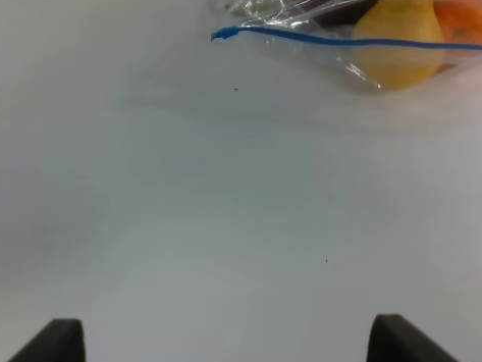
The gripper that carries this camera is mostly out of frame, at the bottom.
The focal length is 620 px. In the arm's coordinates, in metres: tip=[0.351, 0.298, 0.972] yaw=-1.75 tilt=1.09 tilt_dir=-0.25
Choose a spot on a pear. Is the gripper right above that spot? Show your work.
Pear: at (404, 12)
Going straight down, the gripper lands: below the image
Gap right in the image ≈ 0.157 m
Gap up in the image ≈ 0.340 m
Image right, in the arm's axes = (cos(yaw), sin(yaw)) = (cos(-1.75), sin(-1.75)) = (-0.178, -0.984)
Image up, in the arm's axes = (-sin(yaw), cos(yaw)) = (0.984, -0.178)
Move = gap right · image right + gap up · image up = 0.157 · (-0.178, -0.984) + 0.340 · (0.984, -0.178) = (0.307, -0.215) m
New position = tip + move = (0.351, 0.298) + (0.307, -0.215) = (0.658, 0.083) m
Length of the move = √(0.307² + (-0.215)²) = 0.375 m
Lined up (within 0.02 m)? 0.375 ≥ 0.02, so no
